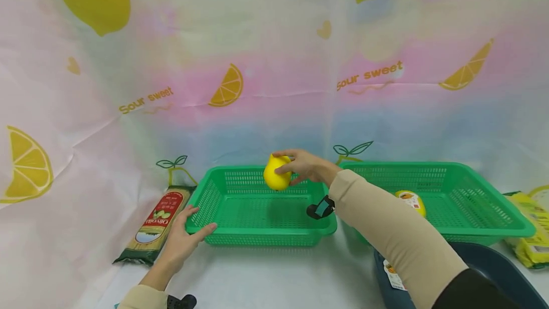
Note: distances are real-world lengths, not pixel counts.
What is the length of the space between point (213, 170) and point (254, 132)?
0.166 meters

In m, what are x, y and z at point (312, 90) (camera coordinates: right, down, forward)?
(0.094, -0.176, 0.587)

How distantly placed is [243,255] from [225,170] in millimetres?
254

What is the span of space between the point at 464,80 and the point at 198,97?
1.986 feet

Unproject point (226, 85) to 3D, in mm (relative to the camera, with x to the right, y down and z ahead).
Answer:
(-119, -188, 584)

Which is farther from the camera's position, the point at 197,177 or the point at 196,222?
the point at 197,177

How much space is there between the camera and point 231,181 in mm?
707

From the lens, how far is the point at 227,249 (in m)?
0.554

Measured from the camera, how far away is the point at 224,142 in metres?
0.661

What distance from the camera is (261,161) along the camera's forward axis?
68.9cm

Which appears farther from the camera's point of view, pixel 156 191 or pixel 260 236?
pixel 156 191

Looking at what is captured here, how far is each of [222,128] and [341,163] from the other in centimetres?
34.6

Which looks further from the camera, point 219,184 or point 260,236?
point 219,184

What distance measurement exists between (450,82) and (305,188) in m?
0.444

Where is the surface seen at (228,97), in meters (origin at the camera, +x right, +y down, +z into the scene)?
(-0.117, -0.161, 0.602)

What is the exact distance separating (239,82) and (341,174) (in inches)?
14.37

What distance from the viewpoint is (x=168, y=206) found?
65.4cm

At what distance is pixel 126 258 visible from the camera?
52.0cm

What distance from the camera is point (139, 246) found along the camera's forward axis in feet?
1.780

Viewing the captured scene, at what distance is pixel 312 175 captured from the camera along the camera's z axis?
457 millimetres

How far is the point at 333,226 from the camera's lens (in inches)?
18.64
